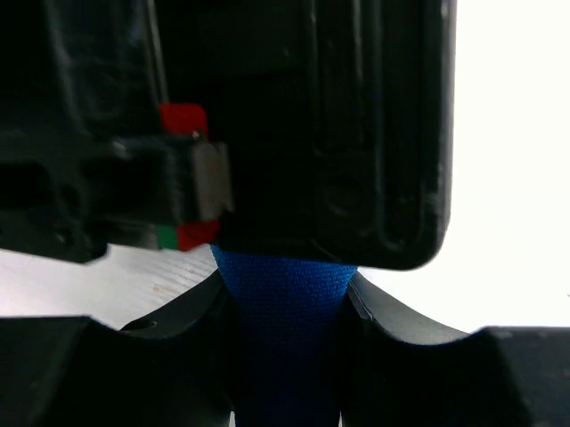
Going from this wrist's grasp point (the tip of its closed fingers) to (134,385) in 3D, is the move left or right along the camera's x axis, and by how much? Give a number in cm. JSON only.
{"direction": "left", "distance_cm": 2.2}

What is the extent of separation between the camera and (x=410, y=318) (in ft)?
0.272

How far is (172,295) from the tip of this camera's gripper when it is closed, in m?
0.063

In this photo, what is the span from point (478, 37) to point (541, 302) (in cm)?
13.5

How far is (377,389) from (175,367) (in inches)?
1.64

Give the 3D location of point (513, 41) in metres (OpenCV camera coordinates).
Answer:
(0.111, -0.090, 0.174)

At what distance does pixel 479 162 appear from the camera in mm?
171

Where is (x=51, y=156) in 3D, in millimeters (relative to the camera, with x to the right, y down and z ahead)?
(-30, -8, 43)

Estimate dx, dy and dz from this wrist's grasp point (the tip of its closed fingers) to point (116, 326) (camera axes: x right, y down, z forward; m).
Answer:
(-0.084, 0.034, 0.020)

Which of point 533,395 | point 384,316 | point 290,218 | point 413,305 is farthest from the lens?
point 413,305

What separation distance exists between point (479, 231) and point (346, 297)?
4.02 inches

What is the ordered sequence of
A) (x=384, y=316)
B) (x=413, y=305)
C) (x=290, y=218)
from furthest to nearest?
1. (x=413, y=305)
2. (x=384, y=316)
3. (x=290, y=218)

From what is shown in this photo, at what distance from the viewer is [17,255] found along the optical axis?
0.171m

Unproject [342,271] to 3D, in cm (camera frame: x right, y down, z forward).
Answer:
(1.4, 1.5, 10.0)

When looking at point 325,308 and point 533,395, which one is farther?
point 325,308

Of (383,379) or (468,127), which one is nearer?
(383,379)

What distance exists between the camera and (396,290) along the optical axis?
0.169 m

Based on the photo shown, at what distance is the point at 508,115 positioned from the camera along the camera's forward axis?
172 mm

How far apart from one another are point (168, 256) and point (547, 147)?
194mm

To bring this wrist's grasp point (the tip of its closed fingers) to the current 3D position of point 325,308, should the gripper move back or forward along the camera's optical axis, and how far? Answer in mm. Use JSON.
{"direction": "back", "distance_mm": 54}

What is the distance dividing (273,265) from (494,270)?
131mm

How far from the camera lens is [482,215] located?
0.170 meters

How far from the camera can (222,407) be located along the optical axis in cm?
10.0

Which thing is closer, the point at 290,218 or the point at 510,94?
the point at 290,218

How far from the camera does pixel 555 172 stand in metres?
0.171

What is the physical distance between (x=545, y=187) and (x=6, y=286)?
0.270m

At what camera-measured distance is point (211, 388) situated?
87 mm
